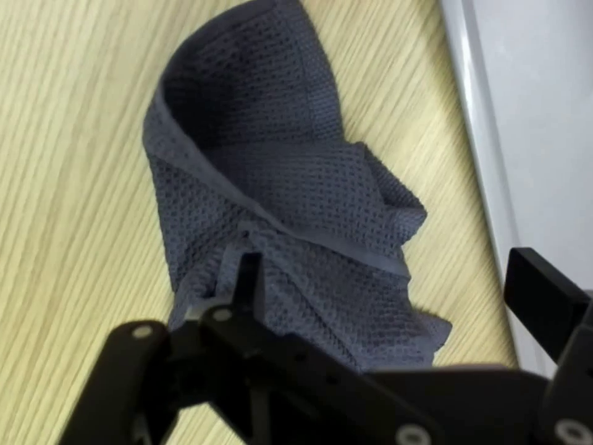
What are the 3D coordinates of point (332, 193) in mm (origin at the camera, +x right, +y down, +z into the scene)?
(18, -15, 228)

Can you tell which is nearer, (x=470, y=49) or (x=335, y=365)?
(x=335, y=365)

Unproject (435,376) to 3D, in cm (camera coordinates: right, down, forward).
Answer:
(2.9, 3.3, 9.6)

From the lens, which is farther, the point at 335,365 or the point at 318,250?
the point at 318,250

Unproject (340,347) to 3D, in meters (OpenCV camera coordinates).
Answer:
(0.022, 0.064, 0.233)

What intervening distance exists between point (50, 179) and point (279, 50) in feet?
0.486

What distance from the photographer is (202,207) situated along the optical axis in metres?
0.236

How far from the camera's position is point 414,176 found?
0.265 metres

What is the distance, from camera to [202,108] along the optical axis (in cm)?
22.9

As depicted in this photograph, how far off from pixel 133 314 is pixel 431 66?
0.751ft

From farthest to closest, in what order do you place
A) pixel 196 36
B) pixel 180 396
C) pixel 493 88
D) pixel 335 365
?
pixel 493 88 → pixel 196 36 → pixel 180 396 → pixel 335 365

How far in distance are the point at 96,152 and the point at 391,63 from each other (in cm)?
17.0

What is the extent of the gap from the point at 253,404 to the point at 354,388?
0.088ft

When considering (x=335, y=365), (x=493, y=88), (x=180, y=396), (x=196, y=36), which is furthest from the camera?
(x=493, y=88)

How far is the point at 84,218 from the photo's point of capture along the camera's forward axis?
265 millimetres

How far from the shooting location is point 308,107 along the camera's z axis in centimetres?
23.9

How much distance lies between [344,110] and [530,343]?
194 mm

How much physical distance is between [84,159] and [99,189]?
1.8cm

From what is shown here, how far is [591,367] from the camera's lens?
0.089m

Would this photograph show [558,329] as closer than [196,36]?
Yes

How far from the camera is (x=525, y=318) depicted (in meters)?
0.148

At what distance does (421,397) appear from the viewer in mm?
90

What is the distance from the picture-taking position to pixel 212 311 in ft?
0.383
